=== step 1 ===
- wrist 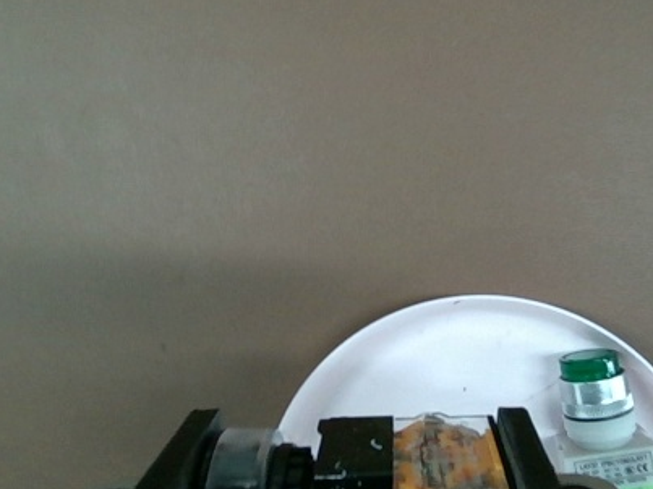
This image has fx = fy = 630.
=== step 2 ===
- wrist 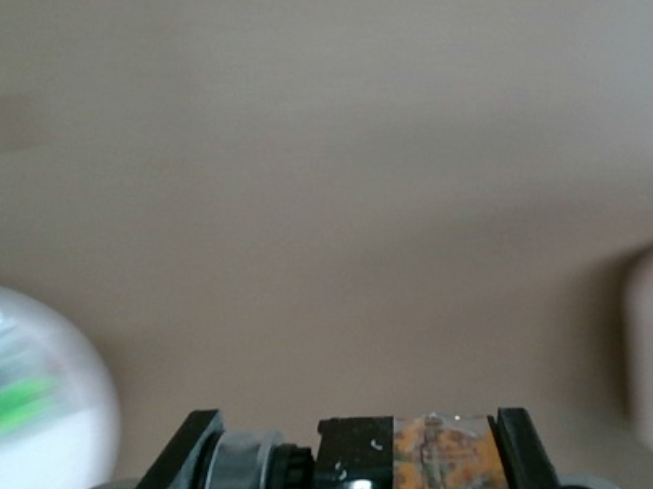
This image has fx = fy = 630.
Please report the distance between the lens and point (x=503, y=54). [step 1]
26.5 cm
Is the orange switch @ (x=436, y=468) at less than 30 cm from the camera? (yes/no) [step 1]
Yes
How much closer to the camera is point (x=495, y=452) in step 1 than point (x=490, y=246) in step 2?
33.6 cm
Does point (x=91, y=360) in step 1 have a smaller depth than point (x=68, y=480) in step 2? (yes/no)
Yes
